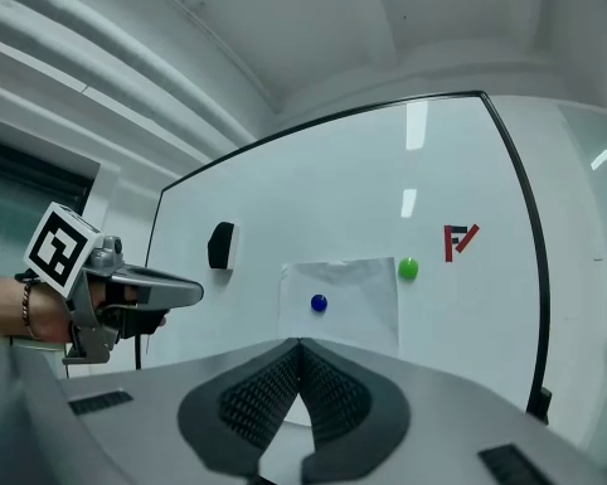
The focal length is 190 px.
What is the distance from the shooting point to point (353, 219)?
13.31 inches

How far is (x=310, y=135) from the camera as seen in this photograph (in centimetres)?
43.1

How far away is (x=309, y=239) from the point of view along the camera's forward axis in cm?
36.8

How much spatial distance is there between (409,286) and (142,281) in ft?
1.16

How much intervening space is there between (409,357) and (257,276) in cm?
32.2

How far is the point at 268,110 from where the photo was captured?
1771mm

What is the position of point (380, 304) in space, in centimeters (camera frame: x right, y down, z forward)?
(12.4, 9.9, 28.5)

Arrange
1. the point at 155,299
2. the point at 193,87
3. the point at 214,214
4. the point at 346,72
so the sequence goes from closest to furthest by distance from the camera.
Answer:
the point at 155,299, the point at 214,214, the point at 193,87, the point at 346,72

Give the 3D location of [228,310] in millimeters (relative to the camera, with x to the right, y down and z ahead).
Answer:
(-176, 162, 418)

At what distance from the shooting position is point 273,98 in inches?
68.52

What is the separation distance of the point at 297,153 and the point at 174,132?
0.78 meters

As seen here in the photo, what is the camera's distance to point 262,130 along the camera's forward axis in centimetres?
167.9

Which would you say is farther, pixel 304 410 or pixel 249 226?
pixel 249 226

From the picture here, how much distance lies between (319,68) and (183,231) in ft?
6.81

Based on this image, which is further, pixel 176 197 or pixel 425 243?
pixel 176 197

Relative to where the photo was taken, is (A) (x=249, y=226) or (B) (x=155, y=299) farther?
(A) (x=249, y=226)

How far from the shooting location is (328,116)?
42.0 cm

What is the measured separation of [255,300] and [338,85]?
2.11 metres

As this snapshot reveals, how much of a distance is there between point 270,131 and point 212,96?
0.69 meters

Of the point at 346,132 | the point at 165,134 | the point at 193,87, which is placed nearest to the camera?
the point at 346,132

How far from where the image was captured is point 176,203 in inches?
26.05

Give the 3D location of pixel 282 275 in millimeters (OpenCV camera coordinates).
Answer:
(-41, 66, 375)

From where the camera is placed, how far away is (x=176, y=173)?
1.00 m
